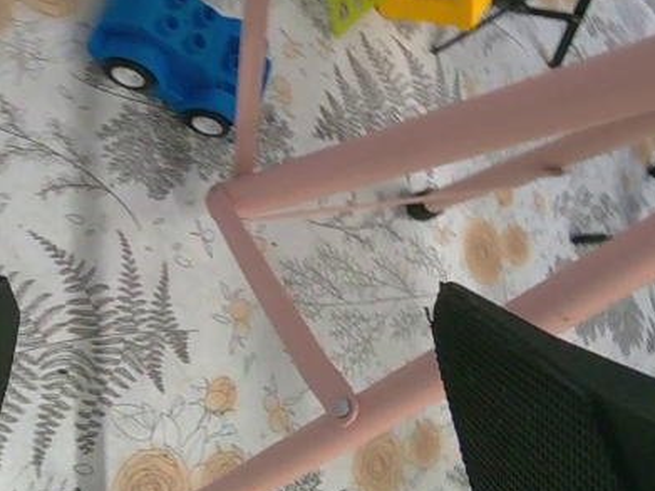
Distance of pixel (x=165, y=62) from the lens? Give it in mm. Number only.
324
Distance of pixel (x=170, y=82) from the lens? Give it in mm. Number only.
334
Distance of pixel (x=290, y=138) from the lens? Give it in mm. Number only.
411
Distance of pixel (x=293, y=215) from the lens? Give it in mm. Number only.
401
Distance of pixel (x=572, y=101) from the lens? Give it in mm. Number only.
211
Distance of pixel (x=158, y=46) from the lens? Give it in mm. Number only.
318
